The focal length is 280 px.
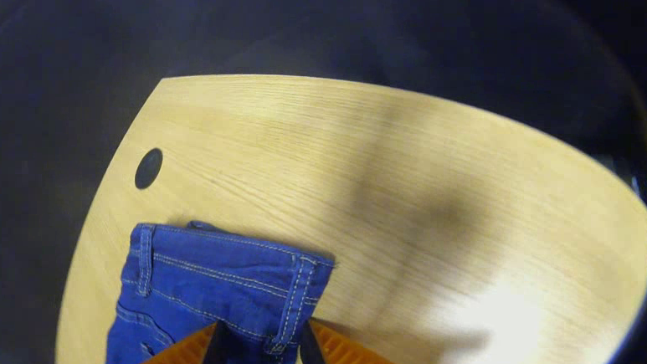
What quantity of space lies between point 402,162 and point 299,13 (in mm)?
382

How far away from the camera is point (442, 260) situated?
140mm

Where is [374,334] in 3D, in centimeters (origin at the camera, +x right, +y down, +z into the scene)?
(3.6, 9.8, 13.3)

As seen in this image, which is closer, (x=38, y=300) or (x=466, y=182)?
(x=466, y=182)

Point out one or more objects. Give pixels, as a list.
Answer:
- waist (223, 274)

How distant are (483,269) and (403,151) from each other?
99 mm

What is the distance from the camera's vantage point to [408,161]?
174 millimetres

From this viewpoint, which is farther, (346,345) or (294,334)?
(294,334)

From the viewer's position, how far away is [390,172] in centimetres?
17.5

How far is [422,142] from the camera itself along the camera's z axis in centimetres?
17.5

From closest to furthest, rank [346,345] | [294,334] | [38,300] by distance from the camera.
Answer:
1. [346,345]
2. [294,334]
3. [38,300]

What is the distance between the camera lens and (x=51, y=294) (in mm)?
272

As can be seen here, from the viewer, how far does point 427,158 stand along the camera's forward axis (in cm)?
16.9

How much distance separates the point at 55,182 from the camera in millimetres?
276

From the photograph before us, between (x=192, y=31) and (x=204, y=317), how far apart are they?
471 mm

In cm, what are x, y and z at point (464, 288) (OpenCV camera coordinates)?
(8.5, 6.3, 12.7)

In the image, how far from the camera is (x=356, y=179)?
0.182 m

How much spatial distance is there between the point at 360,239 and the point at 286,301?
62 millimetres
